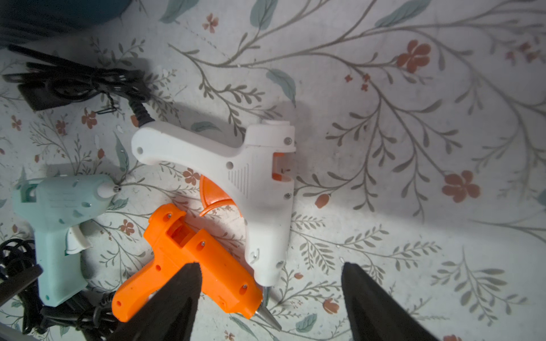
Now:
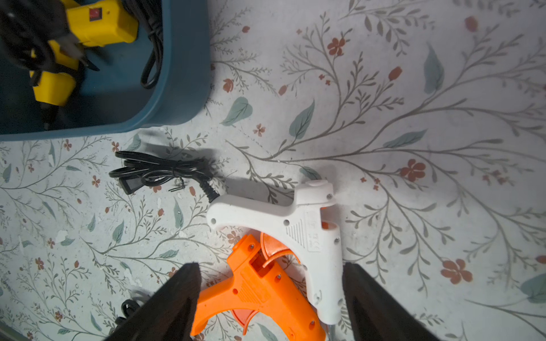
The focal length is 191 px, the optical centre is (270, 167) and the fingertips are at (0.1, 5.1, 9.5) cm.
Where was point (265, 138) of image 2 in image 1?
[219, 35]
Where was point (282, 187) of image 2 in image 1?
[245, 102]
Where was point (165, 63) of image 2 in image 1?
out of view
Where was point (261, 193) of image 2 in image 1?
[219, 113]
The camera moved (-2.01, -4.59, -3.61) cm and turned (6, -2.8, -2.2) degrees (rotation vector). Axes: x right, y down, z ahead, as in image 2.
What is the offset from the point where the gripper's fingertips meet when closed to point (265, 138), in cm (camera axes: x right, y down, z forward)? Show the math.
Same point in image 1: (219, 35)
Lens distortion: small
Without the rotation = (219, 35) rotated by (-6, 2.8, 2.2) degrees = (236, 62)
Parallax in y = 62 - 138 = -76 px
Pixels from centre = 62 - 167 = -105 px
Depth = (focal length × move down - pixels from centre × move ahead) / parallax = (191 × (-4.59) - (-105) × (-3.61)) / (-76) = (-876.69 - 379.05) / (-76) = -1255.74 / (-76) = 16.5 cm
Right of the camera ≈ -0.5 cm
Down from the camera ≈ -2.3 cm
Offset = (right, down, depth) - fingertips = (-0.5, -2.3, 16.5) - (0.1, 5.1, 9.5) = (-0.6, -7.4, 7.0) cm
If I closed now, would that point be between the fingertips? no
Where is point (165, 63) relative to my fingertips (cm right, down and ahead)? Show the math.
Same point in image 1: out of view, so can't triangulate
Depth by eye ≈ 12.1 cm
Right of the camera ≈ -6.7 cm
Down from the camera ≈ -6.1 cm
Offset = (right, down, depth) - fingertips = (-6.7, -6.1, 12.1) - (0.1, 5.1, 9.5) = (-6.8, -11.2, 2.6) cm
If I closed now, would that point be between the fingertips? no
